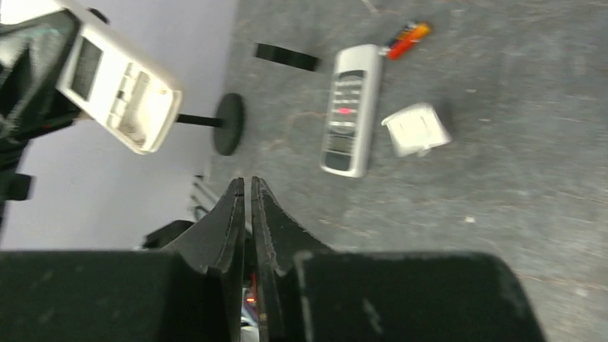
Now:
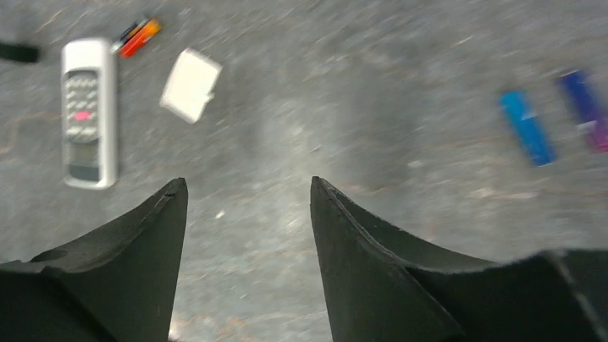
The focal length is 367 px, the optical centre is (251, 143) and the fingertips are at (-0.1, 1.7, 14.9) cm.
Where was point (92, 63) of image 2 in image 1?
[361, 66]
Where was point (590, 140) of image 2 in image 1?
out of view
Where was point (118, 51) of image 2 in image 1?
[385, 54]
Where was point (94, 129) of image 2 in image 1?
[352, 124]
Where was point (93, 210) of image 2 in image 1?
[339, 198]
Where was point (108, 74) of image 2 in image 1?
[373, 76]
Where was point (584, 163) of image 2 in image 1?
out of view
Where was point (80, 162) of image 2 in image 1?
[336, 151]
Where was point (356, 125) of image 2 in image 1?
out of view
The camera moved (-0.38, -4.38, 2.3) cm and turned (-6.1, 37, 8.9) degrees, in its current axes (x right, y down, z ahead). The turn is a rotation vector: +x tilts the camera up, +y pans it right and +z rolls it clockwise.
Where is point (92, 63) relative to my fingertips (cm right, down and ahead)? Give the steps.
Match in image 1: (361, 66)
Lens distortion: small
Corrected for the turn = (361, 66) rotated by (6.1, -37, -8.9) degrees = (97, 22)
Disparity in y = 22 - 63 = -41 px
Pixels from centre = 22 - 143 = -121 px
Depth = (focal length × move down - pixels from centre × move ahead) / disparity = (367 × (-4.38) - (-121) × 2.3) / (-41) = (-1607.46 - (-278.3)) / (-41) = -1329.16 / (-41) = 32.4 cm
Right of the camera ≈ -14.1 cm
Down from the camera ≈ -7.2 cm
Offset = (right, down, depth) - fingertips = (-14.1, -7.2, 32.4) - (-0.1, 1.7, 14.9) = (-14.0, -8.9, 17.5) cm
Between the fingers? no
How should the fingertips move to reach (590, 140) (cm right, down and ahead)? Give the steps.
Match in image 1: out of view, so can't triangulate
Depth by eye ≈ 19.1 cm
Right of the camera ≈ 17.9 cm
Down from the camera ≈ -0.1 cm
Offset = (right, down, depth) - fingertips = (17.9, -0.1, 19.1) - (-0.1, 1.7, 14.9) = (18.0, -1.8, 4.2) cm
Between the fingers? no
